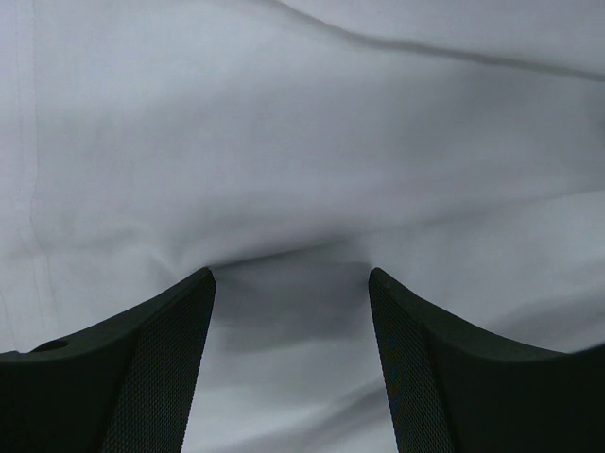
Question: checking depth order, the spot at pixel x=21, y=113 or the spot at pixel x=111, y=367 nearer the camera?
A: the spot at pixel x=21, y=113
B: the spot at pixel x=111, y=367
Answer: B

Question: What's the distance from my viewpoint to the spot at pixel x=541, y=226?
A: 233 mm
B: 151 mm
Answer: B

Question: Straight-line distance, the spot at pixel x=111, y=367 to the spot at pixel x=146, y=65?
A: 66 mm
B: 200 mm
C: 115 mm
Answer: C

